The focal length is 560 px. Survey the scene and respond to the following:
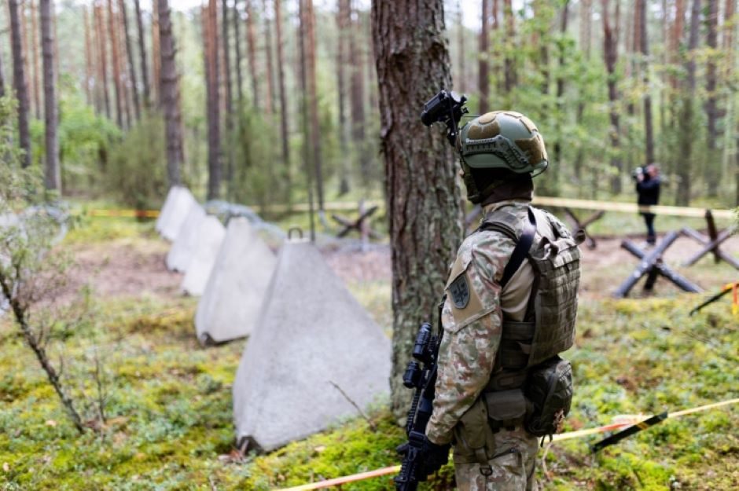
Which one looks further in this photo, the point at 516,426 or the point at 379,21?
the point at 379,21

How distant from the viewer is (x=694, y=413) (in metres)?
4.11

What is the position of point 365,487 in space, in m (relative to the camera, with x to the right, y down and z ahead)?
(-0.03, 1.49, 3.44)

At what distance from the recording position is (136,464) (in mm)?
3973

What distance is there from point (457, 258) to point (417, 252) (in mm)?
1372

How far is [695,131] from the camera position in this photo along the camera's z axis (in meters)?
17.2

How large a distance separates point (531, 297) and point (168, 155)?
1549cm

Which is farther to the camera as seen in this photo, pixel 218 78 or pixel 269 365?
pixel 218 78

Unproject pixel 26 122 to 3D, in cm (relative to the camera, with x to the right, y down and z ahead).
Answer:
(-762, -272, 1239)

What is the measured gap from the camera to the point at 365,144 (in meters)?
24.1

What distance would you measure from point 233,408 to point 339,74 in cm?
2684

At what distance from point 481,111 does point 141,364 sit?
39.4 feet

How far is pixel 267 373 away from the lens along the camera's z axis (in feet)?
14.8

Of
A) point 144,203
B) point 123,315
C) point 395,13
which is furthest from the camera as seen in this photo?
point 144,203

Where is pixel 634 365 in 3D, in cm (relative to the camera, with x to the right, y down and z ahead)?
(245, 111, 517)

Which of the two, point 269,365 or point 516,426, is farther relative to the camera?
point 269,365

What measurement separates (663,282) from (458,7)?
18.8m

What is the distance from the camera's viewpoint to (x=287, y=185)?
18.6 metres

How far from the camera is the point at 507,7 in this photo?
1361 centimetres

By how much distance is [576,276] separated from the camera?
96.7 inches

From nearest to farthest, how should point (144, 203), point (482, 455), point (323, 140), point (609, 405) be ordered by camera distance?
point (482, 455) → point (609, 405) → point (144, 203) → point (323, 140)

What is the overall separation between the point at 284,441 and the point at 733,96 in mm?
19811

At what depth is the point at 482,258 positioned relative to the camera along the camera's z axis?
87.0 inches
